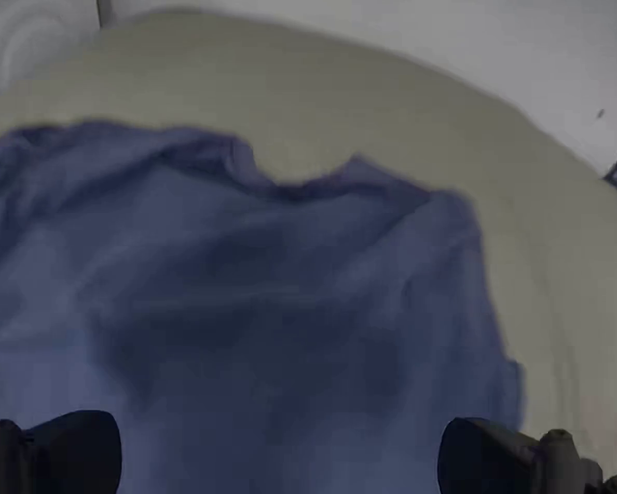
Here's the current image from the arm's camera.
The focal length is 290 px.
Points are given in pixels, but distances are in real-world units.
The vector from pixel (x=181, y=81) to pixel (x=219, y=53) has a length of 12 centimetres.
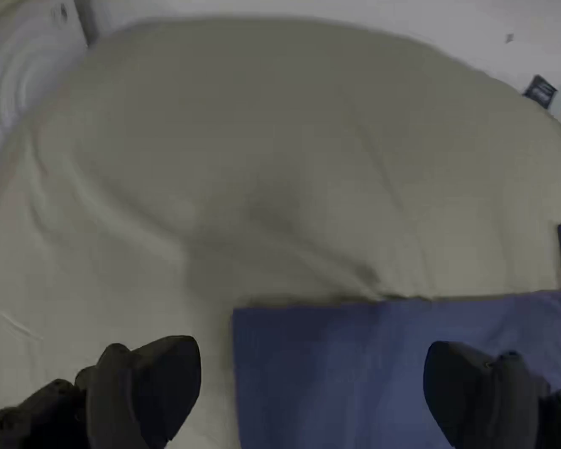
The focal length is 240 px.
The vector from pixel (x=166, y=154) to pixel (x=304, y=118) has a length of 15 centimetres.
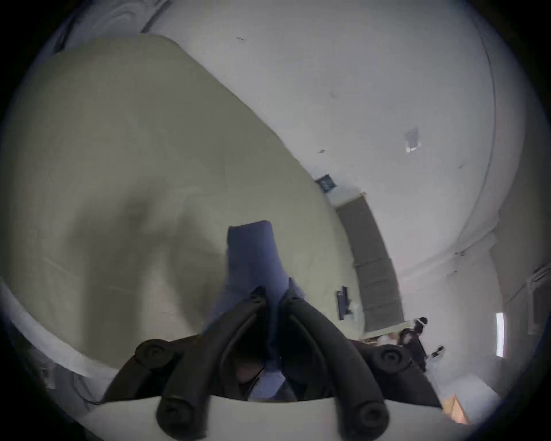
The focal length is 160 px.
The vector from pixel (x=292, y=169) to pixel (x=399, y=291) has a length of 105 centimetres.
